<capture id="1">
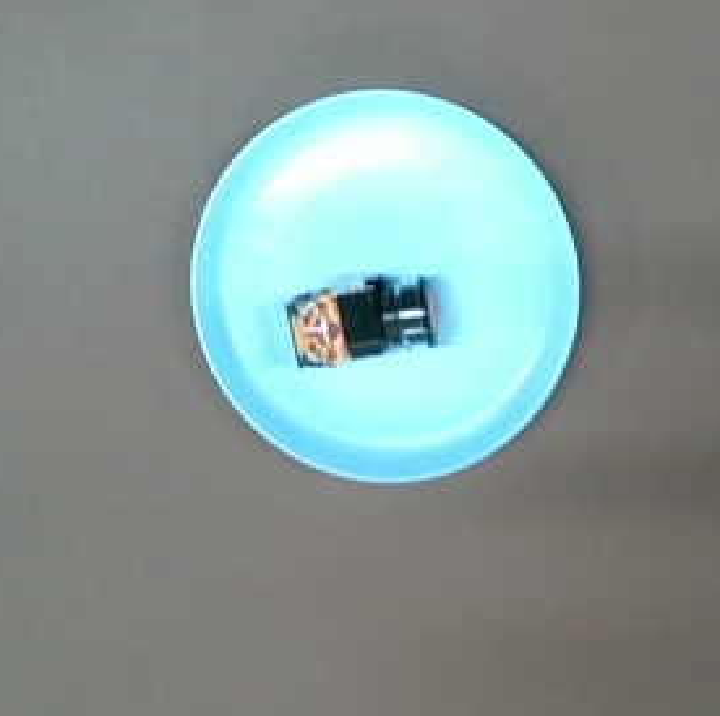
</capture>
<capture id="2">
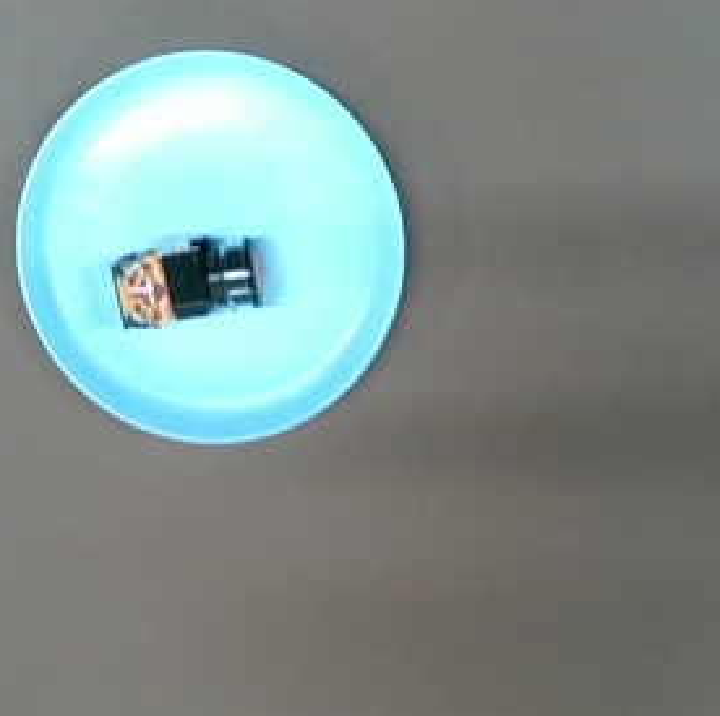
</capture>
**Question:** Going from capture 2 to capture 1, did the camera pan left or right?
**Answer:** Left.

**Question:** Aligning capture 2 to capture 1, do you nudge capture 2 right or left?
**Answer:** Right.

